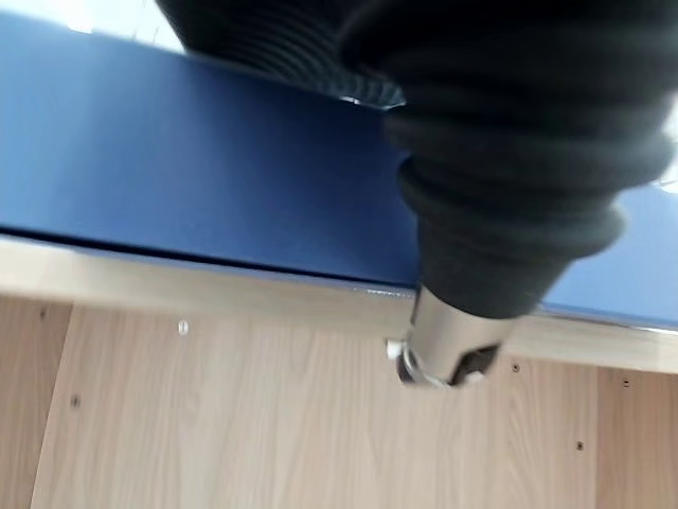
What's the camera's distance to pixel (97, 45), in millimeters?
Estimated at 75 millimeters.
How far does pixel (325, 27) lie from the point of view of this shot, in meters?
Estimated at 0.104 meters.
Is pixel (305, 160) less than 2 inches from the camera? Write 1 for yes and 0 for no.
0
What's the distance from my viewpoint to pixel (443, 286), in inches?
Roughly 2.7 inches from the viewpoint.
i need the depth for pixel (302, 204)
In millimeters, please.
Pixel (302, 204) sits about 80 millimeters away.
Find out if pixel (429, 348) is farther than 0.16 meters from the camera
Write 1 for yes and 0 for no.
0
